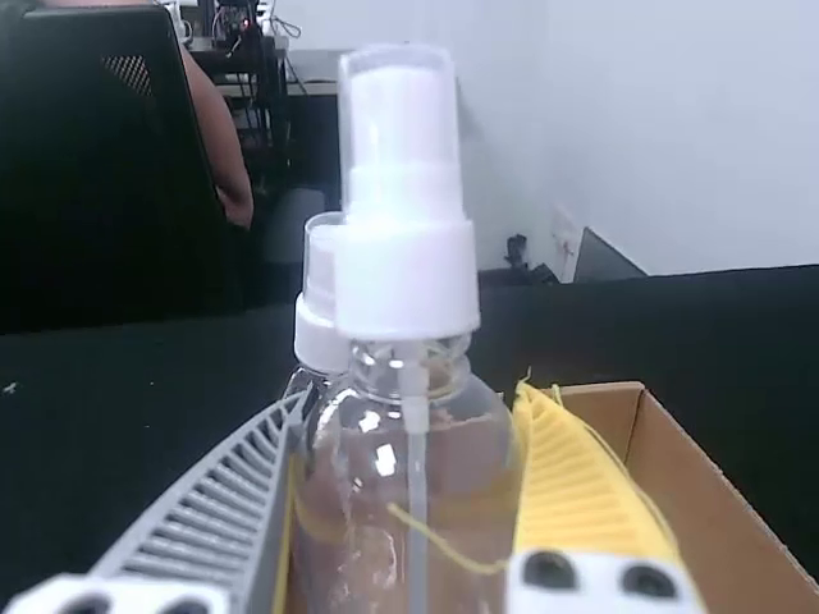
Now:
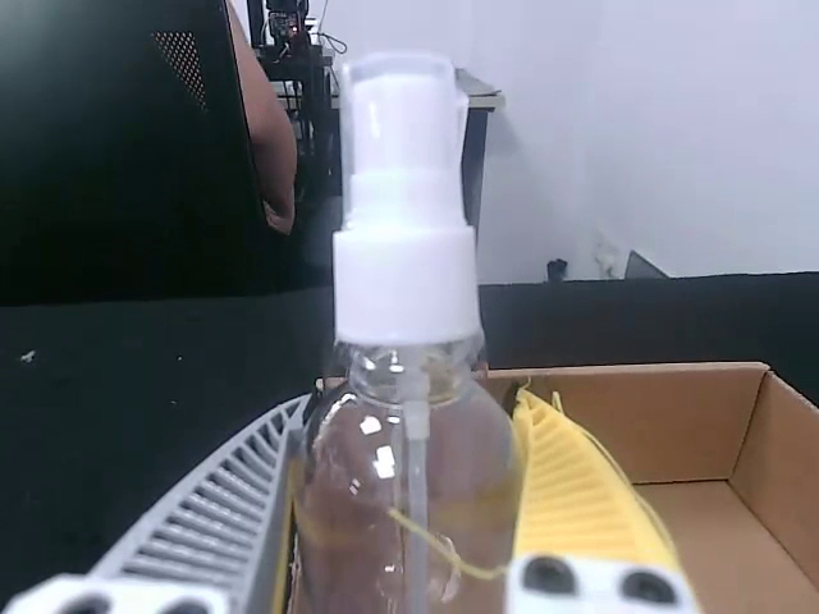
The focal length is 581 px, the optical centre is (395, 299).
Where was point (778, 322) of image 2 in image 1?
[687, 317]
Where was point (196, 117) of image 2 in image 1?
[152, 133]
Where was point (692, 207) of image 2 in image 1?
[638, 186]
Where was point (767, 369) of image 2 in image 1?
[642, 388]
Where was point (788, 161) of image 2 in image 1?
[723, 143]
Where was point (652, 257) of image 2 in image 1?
[603, 235]
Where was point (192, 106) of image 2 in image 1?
[147, 124]
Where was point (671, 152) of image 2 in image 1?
[617, 133]
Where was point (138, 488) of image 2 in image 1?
[124, 507]
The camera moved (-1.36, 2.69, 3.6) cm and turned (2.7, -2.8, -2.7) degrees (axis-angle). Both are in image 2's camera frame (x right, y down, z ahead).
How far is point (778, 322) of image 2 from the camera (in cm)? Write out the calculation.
Match in image 1: (687, 317)
Lens distortion: small
Without the rotation = (687, 317) rotated by (-2.7, 2.8, 2.7) degrees = (723, 360)
Shift in x = 723 - 778 = -55 px
Pixels from centre = 723 - 395 = 328 px
Depth = (focal length * move right - pixels from centre * move ahead) / shift = (581 * (-1.36) - 328 * 3.6) / (-55) = (-790.16 - 1180.8) / (-55) = -1970.96 / (-55) = 35.8 cm
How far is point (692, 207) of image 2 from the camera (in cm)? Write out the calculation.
Match in image 1: (638, 186)
Lens distortion: small
Without the rotation = (638, 186) rotated by (-2.7, 2.8, 2.7) degrees = (675, 224)
Shift in x = 675 - 692 = -17 px
Pixels from centre = 675 - 395 = 280 px
Depth = (focal length * move right - pixels from centre * move ahead) / shift = (581 * (-1.36) - 280 * 3.6) / (-17) = (-790.16 - 1008) / (-17) = -1798.16 / (-17) = 105.8 cm
